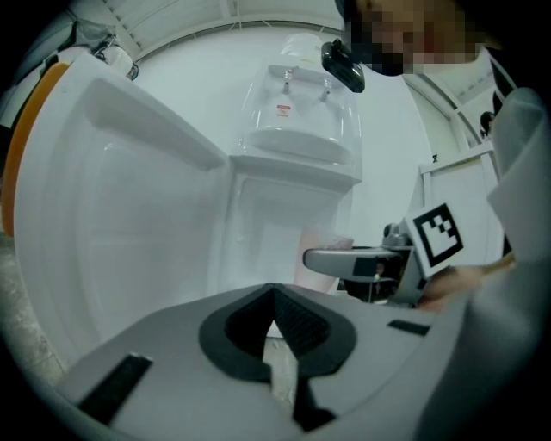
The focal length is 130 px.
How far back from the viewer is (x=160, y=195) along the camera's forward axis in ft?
0.50

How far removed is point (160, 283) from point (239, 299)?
0.601ft

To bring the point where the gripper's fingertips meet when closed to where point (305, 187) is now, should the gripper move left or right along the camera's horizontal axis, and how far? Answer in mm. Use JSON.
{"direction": "right", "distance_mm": 62}

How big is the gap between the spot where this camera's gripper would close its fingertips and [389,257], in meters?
0.11

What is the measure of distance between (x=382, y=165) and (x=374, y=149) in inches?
3.78

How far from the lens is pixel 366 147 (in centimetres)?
52.6

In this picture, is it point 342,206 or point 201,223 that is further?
point 342,206

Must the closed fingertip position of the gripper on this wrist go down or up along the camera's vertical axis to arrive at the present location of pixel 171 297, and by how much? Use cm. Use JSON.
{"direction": "down", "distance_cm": 8.1}

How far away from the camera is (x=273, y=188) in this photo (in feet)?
0.96

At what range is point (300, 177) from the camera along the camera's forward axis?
276 millimetres

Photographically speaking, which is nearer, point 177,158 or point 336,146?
point 177,158

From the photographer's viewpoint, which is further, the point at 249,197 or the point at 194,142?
the point at 249,197

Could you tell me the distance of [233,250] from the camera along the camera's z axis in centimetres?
29.4

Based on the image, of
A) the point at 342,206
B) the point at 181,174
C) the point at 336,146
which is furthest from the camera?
the point at 342,206

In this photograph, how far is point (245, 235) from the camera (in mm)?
320

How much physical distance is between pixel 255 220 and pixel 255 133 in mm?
194

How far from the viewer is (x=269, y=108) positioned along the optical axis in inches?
10.77

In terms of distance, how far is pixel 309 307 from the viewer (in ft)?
0.22

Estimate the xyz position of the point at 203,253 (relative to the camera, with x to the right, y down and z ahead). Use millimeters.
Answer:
(-140, 66, 236)

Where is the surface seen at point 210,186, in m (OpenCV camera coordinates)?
(-0.124, -0.066, 0.235)

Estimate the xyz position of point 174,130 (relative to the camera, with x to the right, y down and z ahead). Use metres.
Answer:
(-0.136, -0.123, 0.130)

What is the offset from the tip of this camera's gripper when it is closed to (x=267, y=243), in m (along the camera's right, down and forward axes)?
(-0.026, 0.006, 0.221)

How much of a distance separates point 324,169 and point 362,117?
0.68 m

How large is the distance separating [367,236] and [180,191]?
0.68 m

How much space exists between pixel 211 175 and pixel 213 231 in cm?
11.1

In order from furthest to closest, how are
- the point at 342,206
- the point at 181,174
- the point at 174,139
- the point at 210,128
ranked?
the point at 210,128 → the point at 342,206 → the point at 181,174 → the point at 174,139

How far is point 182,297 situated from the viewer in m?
0.19
